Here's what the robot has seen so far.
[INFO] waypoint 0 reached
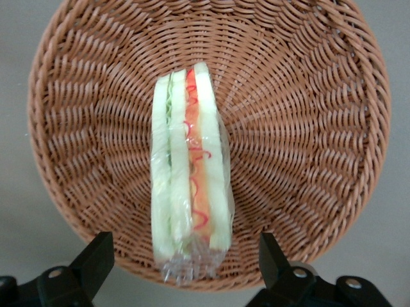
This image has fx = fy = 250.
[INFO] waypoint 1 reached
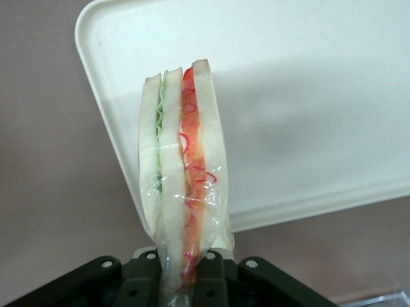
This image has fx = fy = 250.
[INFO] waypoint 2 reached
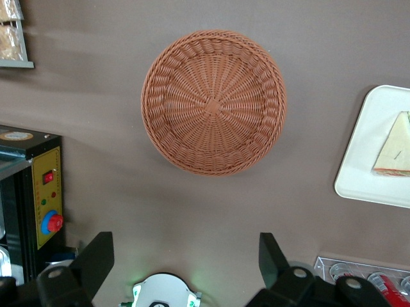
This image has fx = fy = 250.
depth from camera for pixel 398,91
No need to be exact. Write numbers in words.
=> fifty-two centimetres
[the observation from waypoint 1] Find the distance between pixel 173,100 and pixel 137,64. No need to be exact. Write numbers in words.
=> ten centimetres
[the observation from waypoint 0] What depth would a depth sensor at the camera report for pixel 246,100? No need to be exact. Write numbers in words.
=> twenty-three centimetres
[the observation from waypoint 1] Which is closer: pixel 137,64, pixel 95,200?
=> pixel 137,64
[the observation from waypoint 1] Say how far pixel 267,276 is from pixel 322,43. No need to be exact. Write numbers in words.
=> twenty-three centimetres
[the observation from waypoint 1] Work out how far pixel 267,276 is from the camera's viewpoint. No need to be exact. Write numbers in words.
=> ten centimetres
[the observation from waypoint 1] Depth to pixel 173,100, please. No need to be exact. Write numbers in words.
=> sixteen centimetres
